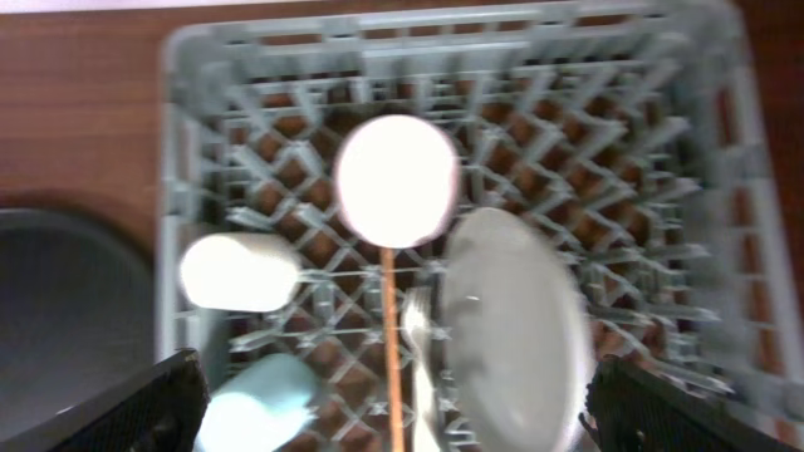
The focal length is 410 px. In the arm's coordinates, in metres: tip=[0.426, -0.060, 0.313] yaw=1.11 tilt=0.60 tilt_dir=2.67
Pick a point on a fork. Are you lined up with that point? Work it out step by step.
Fork: at (417, 332)
Going straight down, the gripper lands at: (398, 313)
Error right in the picture ≈ 0.018 m
Error up in the picture ≈ -0.017 m
Picture right, in the arm's axes = (cos(yaw), sin(yaw)) = (cos(1.11), sin(1.11)) = (0.445, 0.896)
Picture up, in the arm's axes = (-sin(yaw), cos(yaw)) = (-0.896, 0.445)
Move = error right × picture right + error up × picture up = 0.018 × (0.445, 0.896) + (-0.017) × (-0.896, 0.445) = (0.023, 0.009) m
Target = tip + move = (0.426, -0.060) + (0.023, 0.009) = (0.449, -0.051) m
Distance to move = √(0.023² + 0.009²) = 0.025 m
Lined up (within 0.02 m)? 0.025 ≥ 0.02, so no
